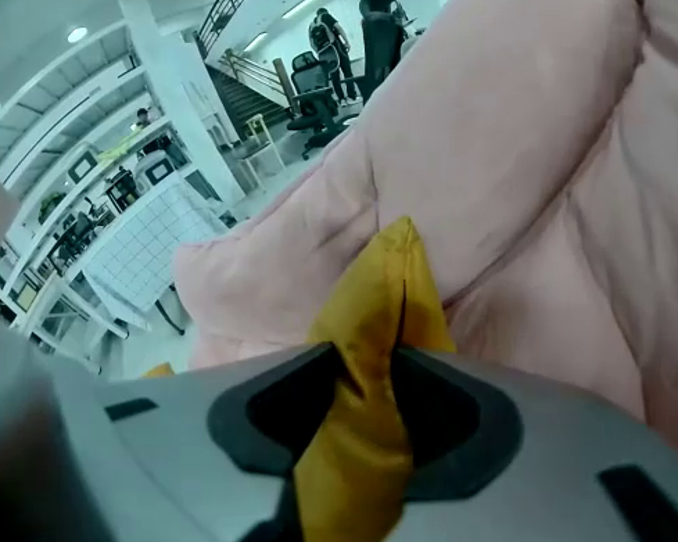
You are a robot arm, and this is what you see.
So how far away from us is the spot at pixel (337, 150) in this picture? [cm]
The depth of the spot at pixel (337, 150) is 18.3 centimetres.
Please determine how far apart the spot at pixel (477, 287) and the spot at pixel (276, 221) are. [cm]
The segment joining the spot at pixel (477, 287) and the spot at pixel (276, 221) has a length of 21.9 centimetres.
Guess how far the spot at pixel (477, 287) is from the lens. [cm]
The camera sees the spot at pixel (477, 287) at a depth of 14.0 centimetres.
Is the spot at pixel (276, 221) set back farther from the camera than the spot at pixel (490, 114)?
Yep.
